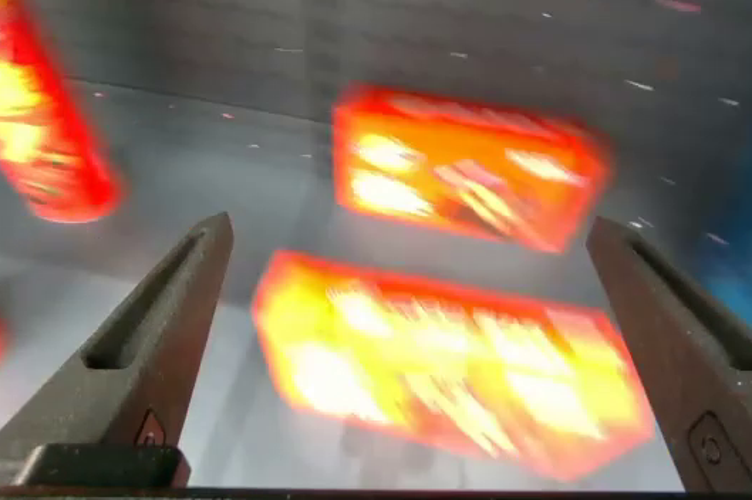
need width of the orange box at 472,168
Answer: 11.0 centimetres.
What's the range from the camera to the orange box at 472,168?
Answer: 38.0 centimetres.
